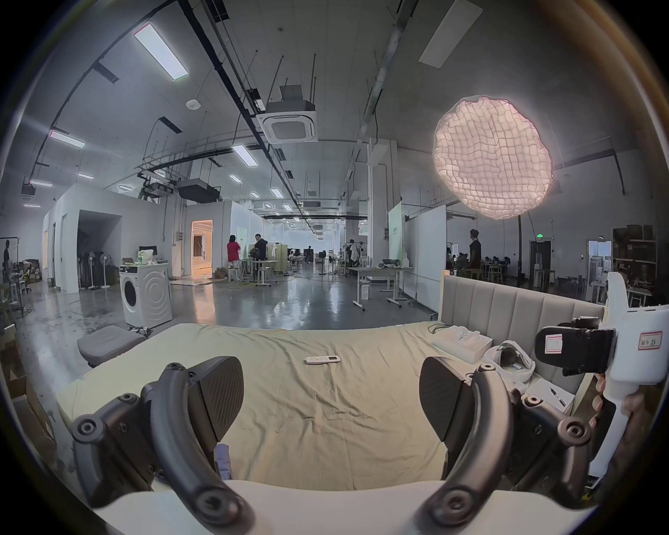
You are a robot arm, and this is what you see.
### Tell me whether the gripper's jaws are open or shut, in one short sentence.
The gripper's jaws are open.

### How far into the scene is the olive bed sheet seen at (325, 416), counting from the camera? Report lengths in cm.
About 50 cm from the camera.

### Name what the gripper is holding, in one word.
Nothing

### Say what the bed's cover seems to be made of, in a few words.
Thin woven fabric

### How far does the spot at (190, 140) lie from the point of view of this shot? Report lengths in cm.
Estimated at 446 cm.

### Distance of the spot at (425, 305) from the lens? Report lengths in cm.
Looks like 342 cm.

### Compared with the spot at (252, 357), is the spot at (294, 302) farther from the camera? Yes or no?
Yes

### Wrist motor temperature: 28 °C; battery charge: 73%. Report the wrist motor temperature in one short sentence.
The wrist motor temperature is 28 °C.

